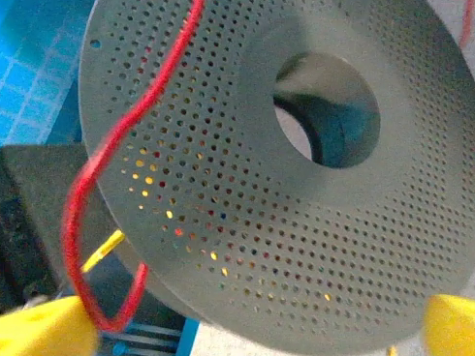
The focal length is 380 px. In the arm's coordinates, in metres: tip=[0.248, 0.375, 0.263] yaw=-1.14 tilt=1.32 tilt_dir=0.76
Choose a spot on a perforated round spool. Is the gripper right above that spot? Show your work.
Perforated round spool: at (312, 258)
Spot straight below the gripper: right of the picture
Gap right in the picture ≈ -0.014 m
Gap up in the picture ≈ 0.033 m
Picture right, in the arm's axes = (cos(yaw), sin(yaw)) = (cos(-1.14), sin(-1.14)) = (0.418, -0.909)
Picture up, in the arm's axes = (-sin(yaw), cos(yaw)) = (0.909, 0.418)
Move = gap right · picture right + gap up · picture up = -0.014 · (0.418, -0.909) + 0.033 · (0.909, 0.418) = (0.024, 0.027) m
New position = tip + move = (0.248, 0.375) + (0.024, 0.027) = (0.272, 0.402) m
Distance to move = √(0.024² + 0.027²) = 0.036 m
Lined up (within 0.02 m)? 0.036 ≥ 0.02, so no
